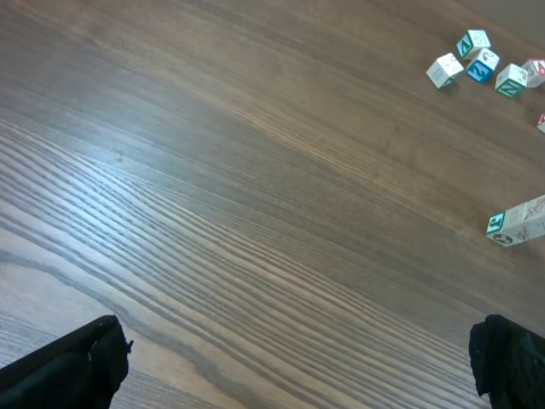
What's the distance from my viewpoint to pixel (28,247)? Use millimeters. 352 mm
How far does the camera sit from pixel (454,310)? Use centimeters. 39.2 cm
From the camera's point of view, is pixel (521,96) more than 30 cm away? Yes
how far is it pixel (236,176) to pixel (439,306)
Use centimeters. 26.5 cm
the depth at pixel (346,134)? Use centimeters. 44.8 cm
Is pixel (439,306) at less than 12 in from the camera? No
